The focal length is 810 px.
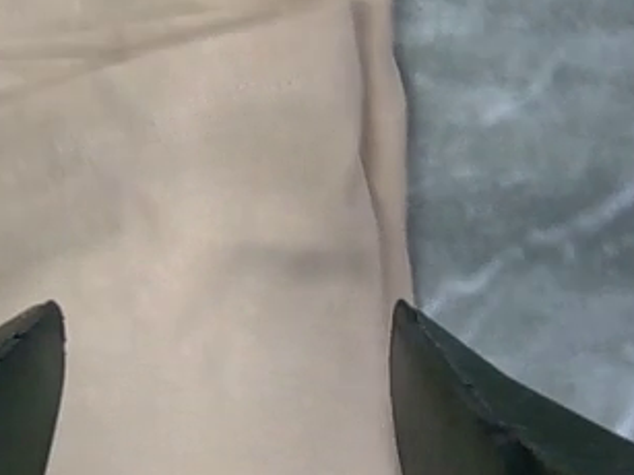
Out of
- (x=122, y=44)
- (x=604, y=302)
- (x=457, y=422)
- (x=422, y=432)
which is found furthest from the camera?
(x=604, y=302)

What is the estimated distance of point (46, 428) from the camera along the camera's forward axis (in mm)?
135

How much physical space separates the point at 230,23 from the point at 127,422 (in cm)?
11.0

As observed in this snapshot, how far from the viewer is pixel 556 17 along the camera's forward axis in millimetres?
196

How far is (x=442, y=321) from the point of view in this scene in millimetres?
217

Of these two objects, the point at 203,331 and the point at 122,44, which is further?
the point at 203,331

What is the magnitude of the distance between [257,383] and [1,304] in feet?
0.23

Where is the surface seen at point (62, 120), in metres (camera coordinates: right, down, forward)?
(-0.062, -0.029, 0.194)

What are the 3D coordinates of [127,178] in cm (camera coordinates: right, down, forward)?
(-4.7, -1.5, 19.9)

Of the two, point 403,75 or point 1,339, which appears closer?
point 1,339

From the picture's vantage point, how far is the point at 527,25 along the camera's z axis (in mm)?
197

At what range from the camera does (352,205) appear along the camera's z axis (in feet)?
0.66

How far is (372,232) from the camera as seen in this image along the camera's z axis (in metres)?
0.20

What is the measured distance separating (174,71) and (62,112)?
3.0 cm

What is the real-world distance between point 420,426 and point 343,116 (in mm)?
92

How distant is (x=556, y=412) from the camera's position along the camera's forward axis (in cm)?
9.8

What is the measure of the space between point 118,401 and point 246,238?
6.0 cm

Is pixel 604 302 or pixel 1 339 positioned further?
pixel 604 302

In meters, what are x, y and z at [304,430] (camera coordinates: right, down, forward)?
(-0.004, 0.051, 0.214)

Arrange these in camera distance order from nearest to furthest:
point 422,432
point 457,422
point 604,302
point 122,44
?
point 457,422 → point 422,432 → point 122,44 → point 604,302

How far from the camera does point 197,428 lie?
218 millimetres

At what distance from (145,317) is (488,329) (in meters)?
0.09

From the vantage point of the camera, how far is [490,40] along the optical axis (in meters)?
0.20
